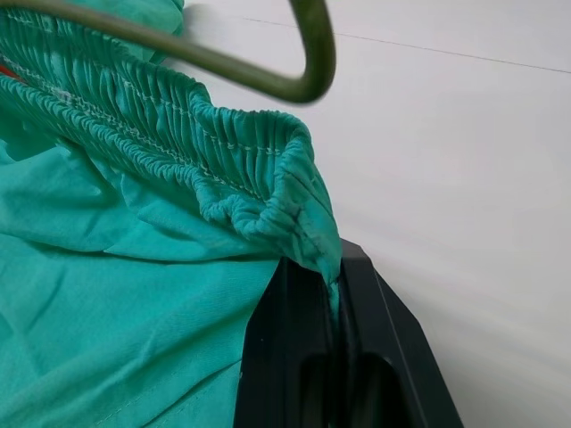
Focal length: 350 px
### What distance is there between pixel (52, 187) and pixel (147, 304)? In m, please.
0.063 metres

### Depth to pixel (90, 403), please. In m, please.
0.096 metres

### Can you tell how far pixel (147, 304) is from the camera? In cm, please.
10.8 centimetres

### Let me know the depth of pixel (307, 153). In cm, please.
6.8 centimetres

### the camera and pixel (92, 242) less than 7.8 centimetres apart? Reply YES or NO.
NO

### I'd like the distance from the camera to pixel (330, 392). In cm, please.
6.3 centimetres

